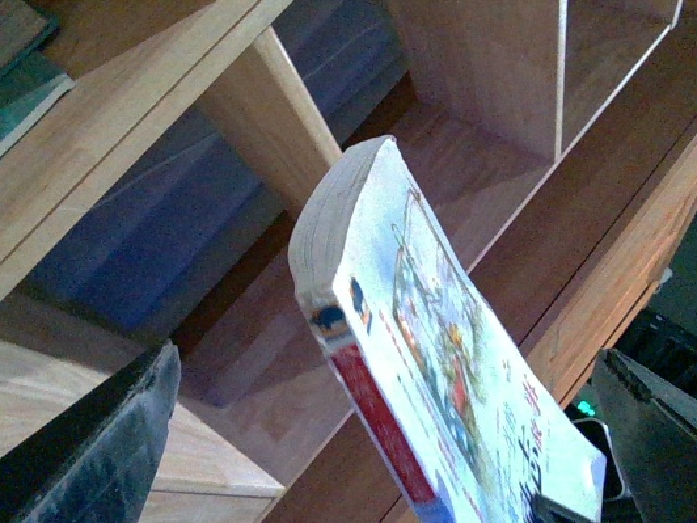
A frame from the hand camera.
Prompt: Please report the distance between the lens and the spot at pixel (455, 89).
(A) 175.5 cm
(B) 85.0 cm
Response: (B)

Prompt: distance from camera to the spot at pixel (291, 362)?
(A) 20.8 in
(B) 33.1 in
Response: (B)

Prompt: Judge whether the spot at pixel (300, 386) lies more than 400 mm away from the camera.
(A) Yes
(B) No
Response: (A)

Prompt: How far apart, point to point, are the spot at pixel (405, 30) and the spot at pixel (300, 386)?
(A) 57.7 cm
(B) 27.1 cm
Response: (A)

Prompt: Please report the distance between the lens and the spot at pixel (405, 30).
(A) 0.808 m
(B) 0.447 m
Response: (A)

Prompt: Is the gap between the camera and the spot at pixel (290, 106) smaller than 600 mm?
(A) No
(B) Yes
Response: (B)

